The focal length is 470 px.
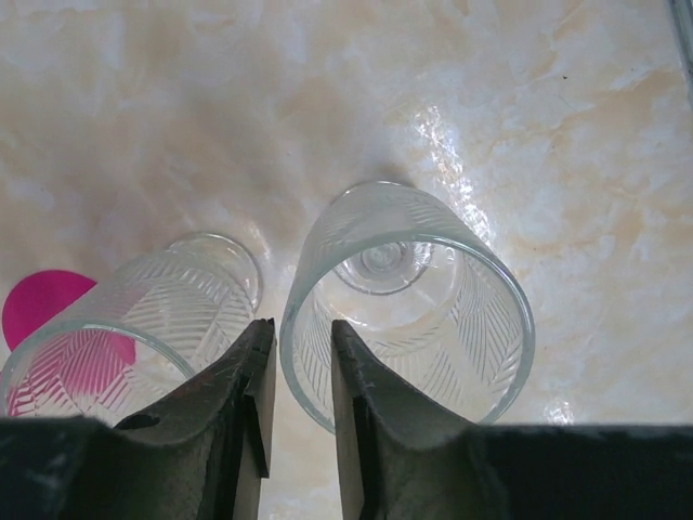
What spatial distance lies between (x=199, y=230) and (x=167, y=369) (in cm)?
8.5

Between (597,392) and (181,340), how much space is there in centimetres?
22.8

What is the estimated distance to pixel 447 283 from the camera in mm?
237

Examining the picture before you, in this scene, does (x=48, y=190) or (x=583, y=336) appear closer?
(x=48, y=190)

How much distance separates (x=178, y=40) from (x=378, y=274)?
0.145 metres

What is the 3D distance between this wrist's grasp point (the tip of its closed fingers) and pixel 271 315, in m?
0.102

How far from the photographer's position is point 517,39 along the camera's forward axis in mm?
207

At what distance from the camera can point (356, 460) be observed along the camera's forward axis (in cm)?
8.7

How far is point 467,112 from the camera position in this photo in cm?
21.6

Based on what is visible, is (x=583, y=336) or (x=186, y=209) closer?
(x=186, y=209)

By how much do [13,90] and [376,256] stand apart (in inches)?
7.57

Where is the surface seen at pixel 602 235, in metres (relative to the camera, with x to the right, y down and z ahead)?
(0.123, -0.012, 0.234)

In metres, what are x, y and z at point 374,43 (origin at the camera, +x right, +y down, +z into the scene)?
(0.012, -0.095, 0.207)

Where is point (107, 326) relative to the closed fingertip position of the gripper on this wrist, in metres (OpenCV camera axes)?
(-0.051, -0.003, -0.025)

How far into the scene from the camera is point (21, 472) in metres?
0.030

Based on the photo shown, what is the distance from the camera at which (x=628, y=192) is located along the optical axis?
0.747 ft

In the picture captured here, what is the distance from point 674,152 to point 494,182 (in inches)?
3.17

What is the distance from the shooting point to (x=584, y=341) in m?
0.252

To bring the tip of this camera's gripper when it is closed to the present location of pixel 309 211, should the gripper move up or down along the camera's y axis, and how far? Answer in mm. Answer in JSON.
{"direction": "up", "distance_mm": 45}

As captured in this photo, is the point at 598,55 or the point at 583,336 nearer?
the point at 598,55

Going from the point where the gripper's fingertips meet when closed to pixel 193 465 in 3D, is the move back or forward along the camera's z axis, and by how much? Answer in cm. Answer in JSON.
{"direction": "back", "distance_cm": 9.7}

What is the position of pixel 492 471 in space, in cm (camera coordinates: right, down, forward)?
(1.0, 1.5, 3.4)

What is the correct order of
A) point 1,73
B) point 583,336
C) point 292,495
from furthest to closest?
1. point 292,495
2. point 583,336
3. point 1,73

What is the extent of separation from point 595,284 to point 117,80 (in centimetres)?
25.2

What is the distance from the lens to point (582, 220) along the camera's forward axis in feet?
0.761

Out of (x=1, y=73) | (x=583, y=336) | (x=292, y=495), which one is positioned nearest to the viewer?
(x=1, y=73)

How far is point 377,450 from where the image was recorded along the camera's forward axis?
6.4cm
